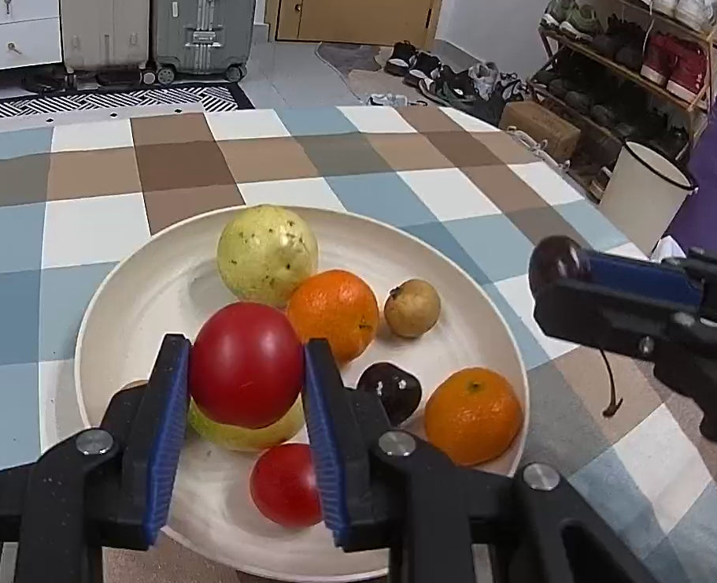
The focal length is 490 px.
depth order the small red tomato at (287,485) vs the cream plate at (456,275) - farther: cream plate
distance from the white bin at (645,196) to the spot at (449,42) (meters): 2.13
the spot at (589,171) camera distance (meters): 1.76
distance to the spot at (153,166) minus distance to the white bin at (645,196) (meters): -0.92
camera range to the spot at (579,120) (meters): 1.76
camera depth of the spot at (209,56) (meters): 1.84
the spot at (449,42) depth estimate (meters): 2.91
